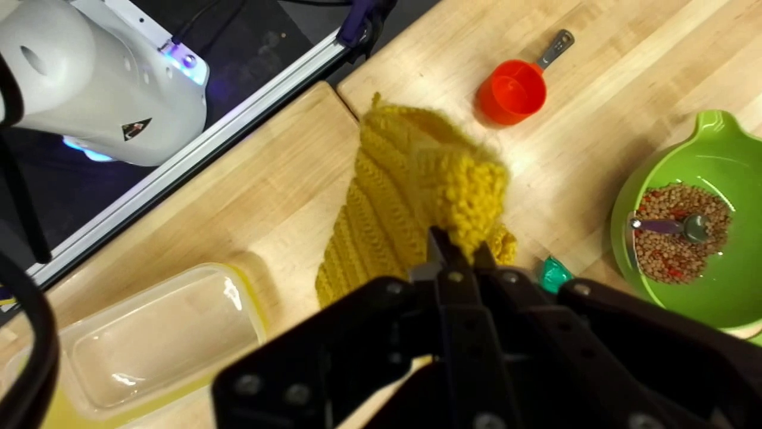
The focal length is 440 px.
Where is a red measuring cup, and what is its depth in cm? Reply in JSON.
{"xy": [514, 92], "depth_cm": 48.9}
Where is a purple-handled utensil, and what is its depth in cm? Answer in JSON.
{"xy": [658, 225], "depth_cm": 46.8}
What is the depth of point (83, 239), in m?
0.53
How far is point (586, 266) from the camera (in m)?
0.50
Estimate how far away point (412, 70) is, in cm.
48.4
